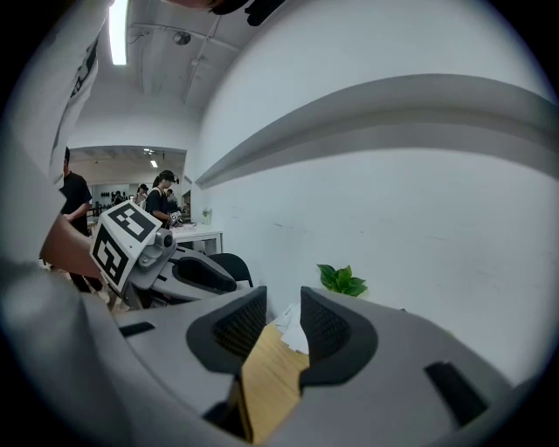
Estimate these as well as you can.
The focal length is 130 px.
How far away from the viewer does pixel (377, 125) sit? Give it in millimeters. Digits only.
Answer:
360
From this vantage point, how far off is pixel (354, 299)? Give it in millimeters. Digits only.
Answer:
72
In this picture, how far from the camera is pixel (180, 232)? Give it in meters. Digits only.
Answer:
1.409
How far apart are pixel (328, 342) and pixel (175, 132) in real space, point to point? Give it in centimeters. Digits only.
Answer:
367.4
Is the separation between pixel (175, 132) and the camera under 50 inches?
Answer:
no
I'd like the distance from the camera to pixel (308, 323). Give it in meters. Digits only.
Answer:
0.085
